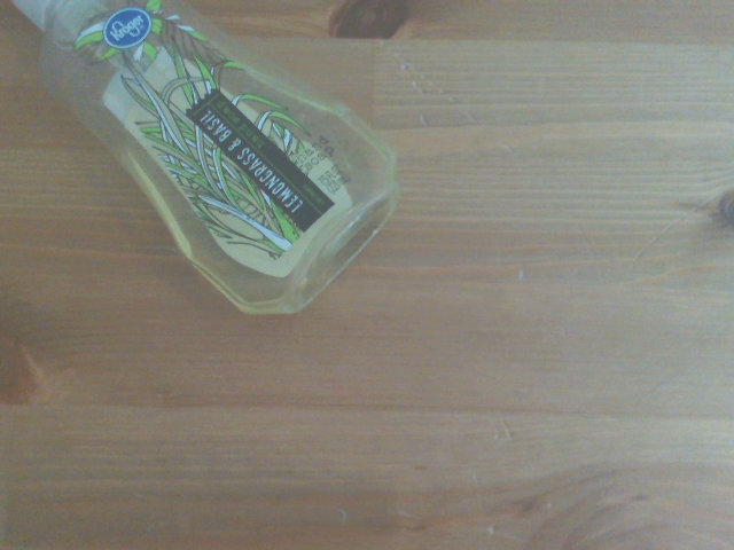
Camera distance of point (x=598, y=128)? 251 mm
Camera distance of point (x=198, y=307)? 239 mm
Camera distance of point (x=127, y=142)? 238 mm
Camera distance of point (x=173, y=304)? 239 mm
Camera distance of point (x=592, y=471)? 229 mm
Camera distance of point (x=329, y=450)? 230 mm
